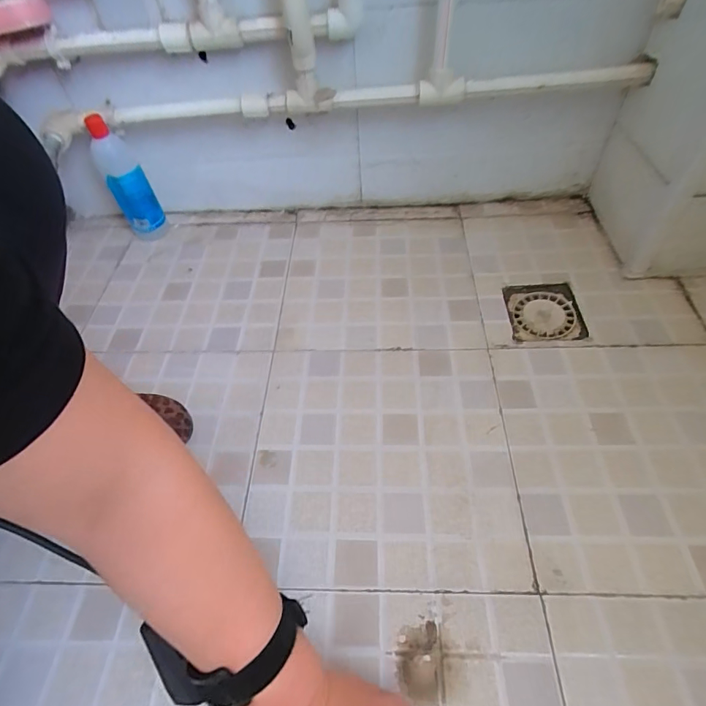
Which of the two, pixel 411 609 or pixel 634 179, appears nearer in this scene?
pixel 411 609

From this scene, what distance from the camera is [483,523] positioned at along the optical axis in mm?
455

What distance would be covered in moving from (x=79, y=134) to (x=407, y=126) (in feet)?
1.75

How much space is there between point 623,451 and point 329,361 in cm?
37.4

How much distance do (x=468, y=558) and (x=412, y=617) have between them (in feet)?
0.26

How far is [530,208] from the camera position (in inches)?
30.60

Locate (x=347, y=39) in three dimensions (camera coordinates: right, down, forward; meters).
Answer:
(-0.008, -0.429, 0.588)

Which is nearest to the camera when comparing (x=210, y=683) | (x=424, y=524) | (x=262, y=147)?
(x=210, y=683)

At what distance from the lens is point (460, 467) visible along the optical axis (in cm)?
49.4

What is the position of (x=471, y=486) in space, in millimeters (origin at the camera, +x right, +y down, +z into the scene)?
(133, 149, 480)

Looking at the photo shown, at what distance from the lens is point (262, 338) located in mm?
634

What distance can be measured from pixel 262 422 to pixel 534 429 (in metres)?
0.33

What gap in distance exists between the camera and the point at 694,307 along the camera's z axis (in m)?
0.62

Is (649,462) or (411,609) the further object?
(649,462)

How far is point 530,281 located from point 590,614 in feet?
1.49

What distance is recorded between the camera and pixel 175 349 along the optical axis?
2.033 ft

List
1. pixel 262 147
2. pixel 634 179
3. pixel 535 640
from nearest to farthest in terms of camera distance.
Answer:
pixel 535 640 < pixel 634 179 < pixel 262 147

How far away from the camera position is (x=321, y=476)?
0.49 m

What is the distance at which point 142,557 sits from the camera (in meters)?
0.23

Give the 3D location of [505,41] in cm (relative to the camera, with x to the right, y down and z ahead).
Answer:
(22.1, -45.3, 62.4)

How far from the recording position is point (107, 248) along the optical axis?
78.6 centimetres

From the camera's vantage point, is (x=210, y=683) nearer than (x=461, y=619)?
Yes

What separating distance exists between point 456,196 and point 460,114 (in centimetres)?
17.3
